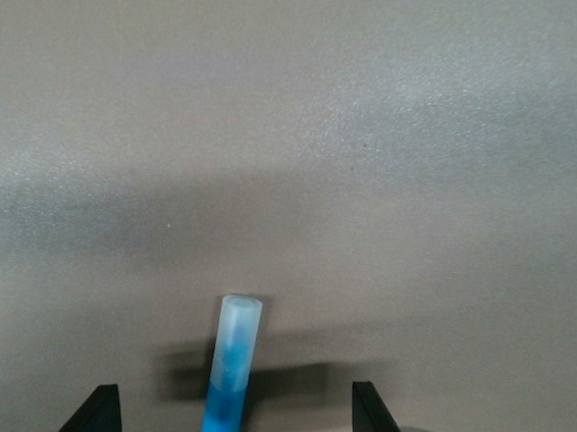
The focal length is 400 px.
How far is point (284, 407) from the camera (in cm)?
16.6
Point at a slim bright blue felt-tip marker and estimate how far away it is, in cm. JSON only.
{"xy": [226, 398], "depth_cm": 15.0}
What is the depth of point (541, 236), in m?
0.151
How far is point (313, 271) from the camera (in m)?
0.155
